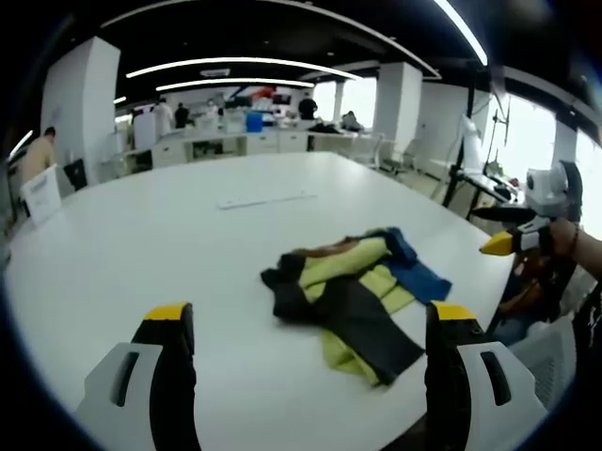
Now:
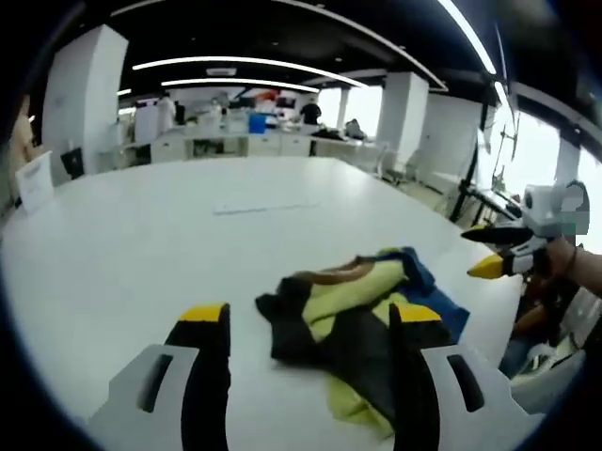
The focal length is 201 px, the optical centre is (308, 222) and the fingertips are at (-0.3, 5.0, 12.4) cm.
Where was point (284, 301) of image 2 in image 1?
[283, 272]
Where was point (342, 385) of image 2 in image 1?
[332, 337]
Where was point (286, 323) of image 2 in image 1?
[285, 289]
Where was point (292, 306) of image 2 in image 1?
[290, 276]
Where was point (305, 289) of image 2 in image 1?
[300, 262]
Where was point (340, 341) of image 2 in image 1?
[330, 302]
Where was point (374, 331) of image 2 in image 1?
[361, 296]
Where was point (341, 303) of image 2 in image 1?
[330, 272]
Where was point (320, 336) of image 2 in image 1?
[313, 298]
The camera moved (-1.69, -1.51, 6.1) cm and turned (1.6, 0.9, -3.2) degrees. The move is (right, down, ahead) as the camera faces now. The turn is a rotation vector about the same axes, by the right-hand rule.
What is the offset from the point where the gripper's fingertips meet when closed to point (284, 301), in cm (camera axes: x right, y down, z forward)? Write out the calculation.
Match in image 1: (283, 272)
Lens distortion: too large to triangulate
Depth by eye ~ 22.6 cm
Right of the camera ~ -2.9 cm
Down from the camera ~ 9.5 cm
From the fingertips = (right, down, depth) - fingertips = (-2.9, 9.5, 22.6) - (-0.3, 5.0, 12.4) = (-2.6, 4.5, 10.2) cm
Between the fingers? no
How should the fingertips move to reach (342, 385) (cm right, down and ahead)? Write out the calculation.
Match in image 1: (332, 337)
Lens distortion: too large to triangulate
Depth by eye ~ 15.3 cm
Right of the camera ~ 3.6 cm
Down from the camera ~ 16.9 cm
From the fingertips = (right, down, depth) - fingertips = (3.6, 16.9, 15.3) - (-0.3, 5.0, 12.4) = (3.9, 11.9, 2.9) cm
Between the fingers? no
